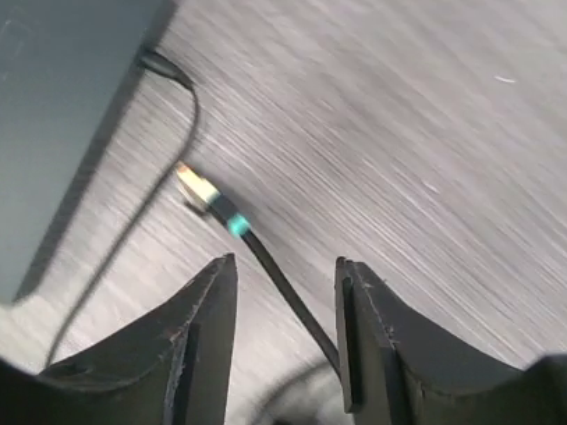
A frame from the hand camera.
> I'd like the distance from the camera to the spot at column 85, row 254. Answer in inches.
10.8 in
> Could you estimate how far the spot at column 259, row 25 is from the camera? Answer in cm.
26.5 cm
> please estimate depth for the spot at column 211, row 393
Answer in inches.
4.1 in
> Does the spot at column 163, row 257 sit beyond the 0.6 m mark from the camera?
no
